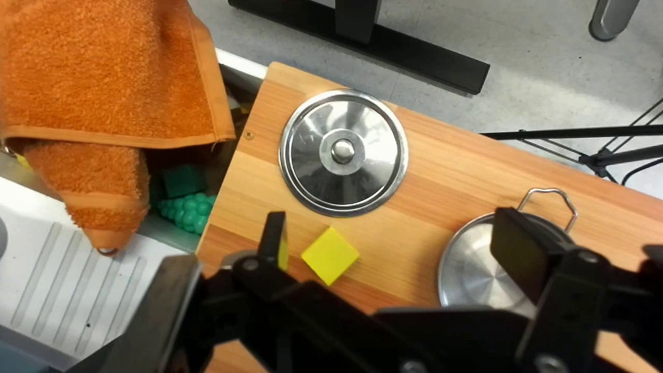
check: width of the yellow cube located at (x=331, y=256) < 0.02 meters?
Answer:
no
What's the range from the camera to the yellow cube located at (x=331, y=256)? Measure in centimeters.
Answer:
approx. 29.0 centimeters
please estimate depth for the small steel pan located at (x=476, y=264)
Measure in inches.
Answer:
approx. 12.3 inches
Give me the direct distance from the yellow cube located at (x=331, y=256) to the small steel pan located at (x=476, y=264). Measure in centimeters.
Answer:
approx. 12.1 centimeters
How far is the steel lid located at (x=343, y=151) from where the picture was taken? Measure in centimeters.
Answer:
approx. 31.0 centimeters
